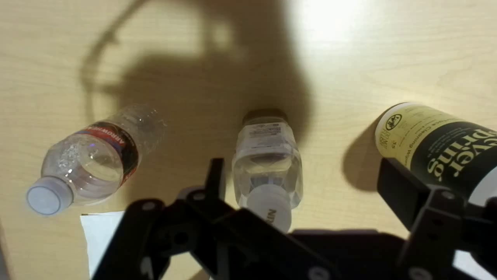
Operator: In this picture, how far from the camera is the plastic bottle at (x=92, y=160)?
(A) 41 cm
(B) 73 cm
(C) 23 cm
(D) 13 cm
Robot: (C) 23 cm
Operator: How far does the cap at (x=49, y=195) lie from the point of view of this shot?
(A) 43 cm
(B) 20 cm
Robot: (B) 20 cm
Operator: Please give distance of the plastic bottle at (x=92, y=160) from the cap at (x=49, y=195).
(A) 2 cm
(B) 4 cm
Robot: (B) 4 cm
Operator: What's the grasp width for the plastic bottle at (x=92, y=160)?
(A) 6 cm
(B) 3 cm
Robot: (A) 6 cm
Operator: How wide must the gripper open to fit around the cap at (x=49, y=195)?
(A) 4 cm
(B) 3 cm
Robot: (B) 3 cm
